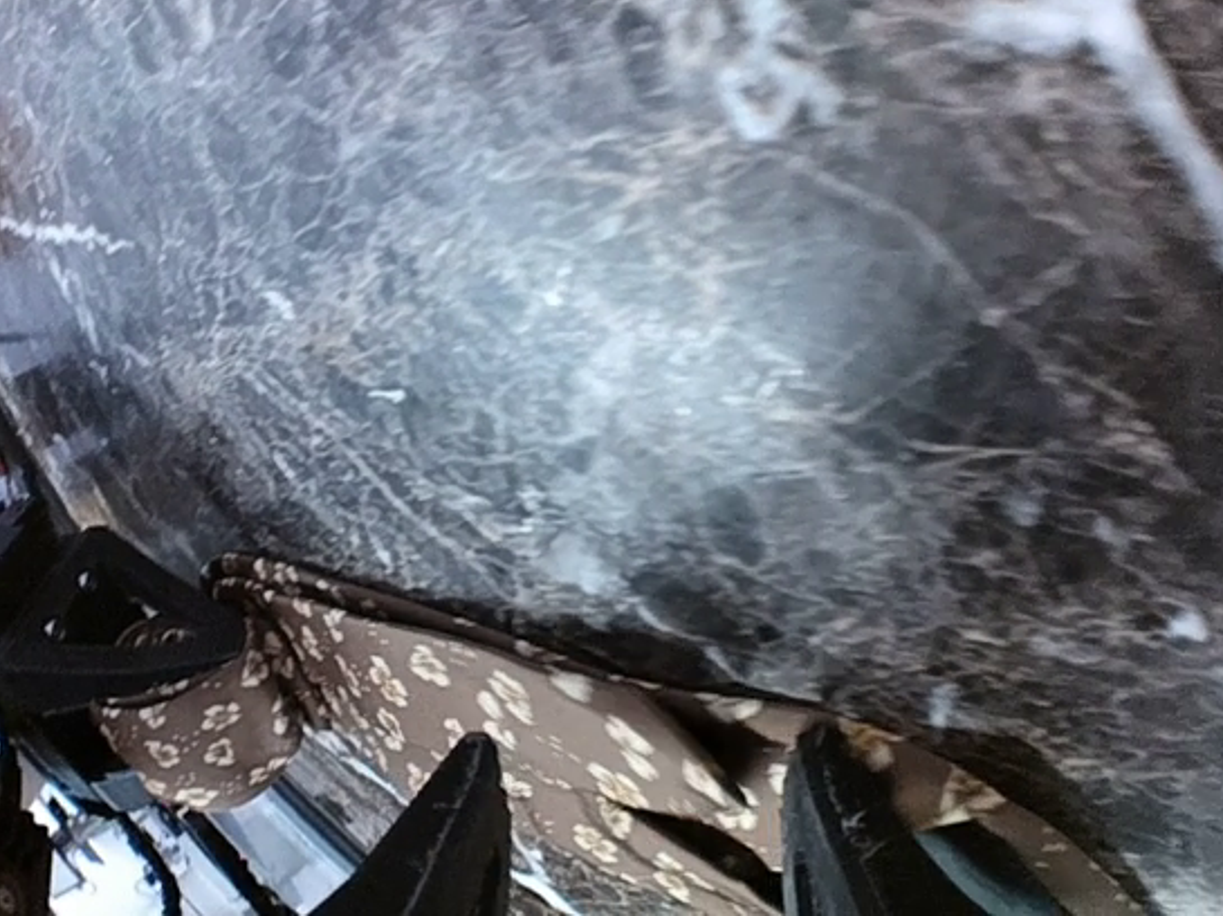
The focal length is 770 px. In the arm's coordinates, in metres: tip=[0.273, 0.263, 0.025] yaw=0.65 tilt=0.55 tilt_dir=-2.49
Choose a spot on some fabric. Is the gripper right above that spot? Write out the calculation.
Fabric: at (362, 663)
Where the gripper would land: (691, 709)
Error right in the image ≈ -0.084 m
Error up in the image ≈ -0.039 m, ignoring height (the point only appears above the landing spot because of the viewpoint)
Image right, in the arm's axes = (cos(yaw), sin(yaw)) = (cos(0.65), sin(0.65)) = (0.796, 0.605)
Image up, in the arm's axes = (-sin(yaw), cos(yaw)) = (-0.605, 0.796)
Move = error right · image right + error up · image up = -0.084 · (0.796, 0.605) + (-0.039) · (-0.605, 0.796) = (-0.043, -0.082) m
Goal = tip + move = (0.273, 0.263) + (-0.043, -0.082) = (0.230, 0.181) m
Length of the move = √((-0.043)² + (-0.082)²) = 0.093 m
Lined up (within 0.02 m)? 0.093 ≥ 0.02, so no
